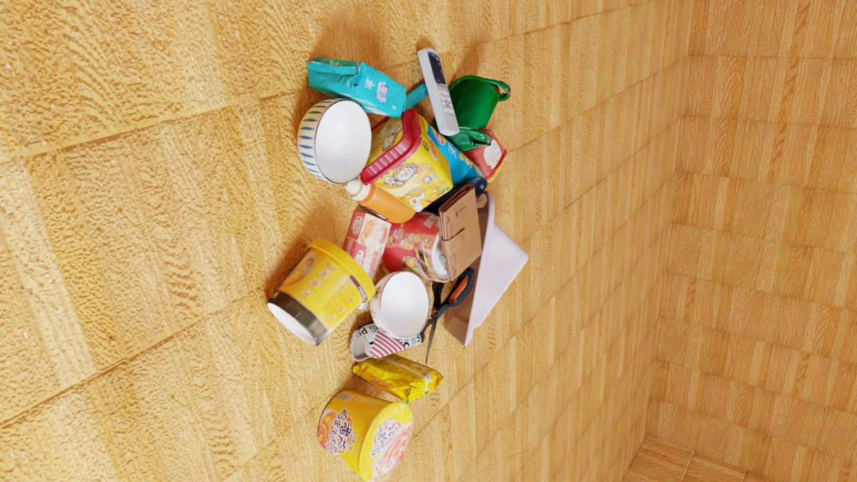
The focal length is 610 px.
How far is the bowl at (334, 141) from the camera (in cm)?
85.8
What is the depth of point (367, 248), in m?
0.990
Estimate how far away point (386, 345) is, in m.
1.048
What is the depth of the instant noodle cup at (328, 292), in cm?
87.5
